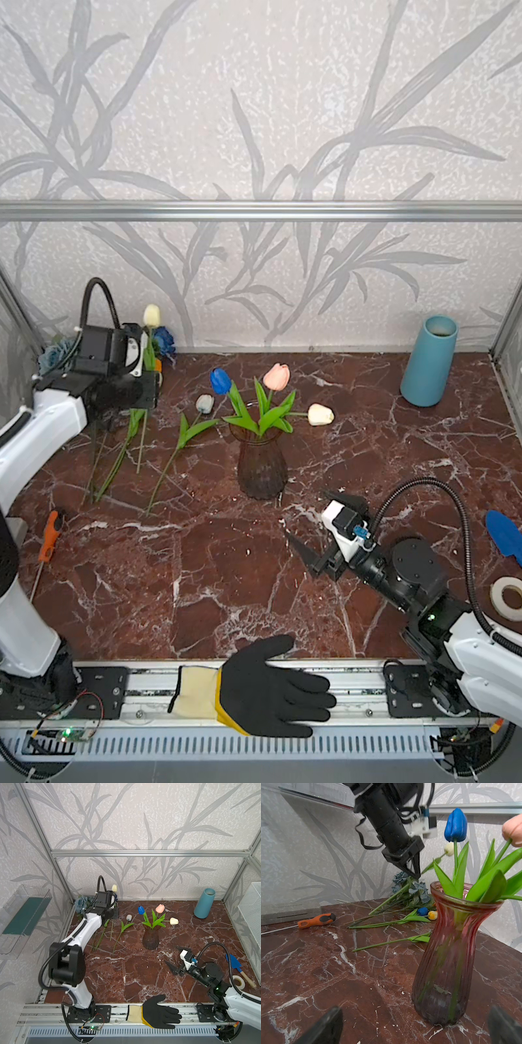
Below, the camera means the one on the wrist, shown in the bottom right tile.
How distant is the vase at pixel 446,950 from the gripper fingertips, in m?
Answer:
My estimate: 0.146 metres.
